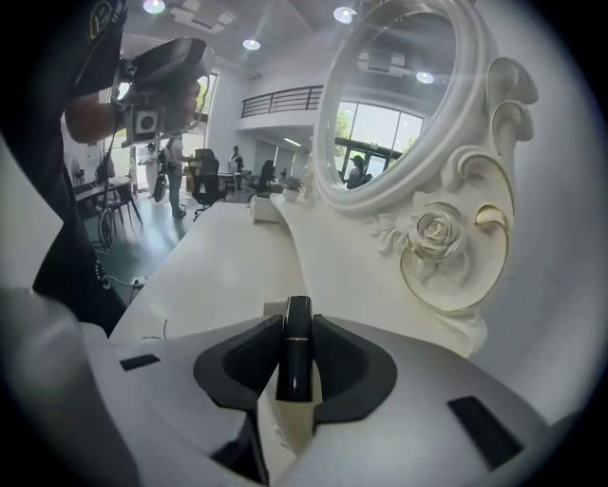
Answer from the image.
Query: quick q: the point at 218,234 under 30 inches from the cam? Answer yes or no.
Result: yes
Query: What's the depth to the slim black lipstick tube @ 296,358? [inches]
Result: 3.6
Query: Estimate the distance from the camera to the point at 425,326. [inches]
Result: 5.2
